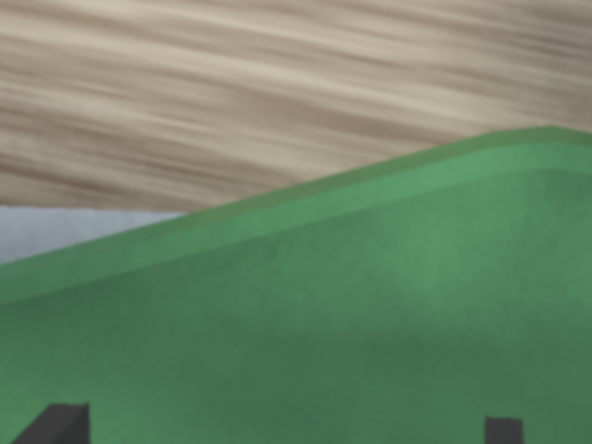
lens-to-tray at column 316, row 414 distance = 24.5 cm.
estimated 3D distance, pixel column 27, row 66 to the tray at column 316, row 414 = 11.8 cm.
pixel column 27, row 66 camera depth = 23.7 cm.
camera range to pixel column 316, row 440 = 24.8 cm.
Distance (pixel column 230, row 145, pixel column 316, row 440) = 8.3 cm.
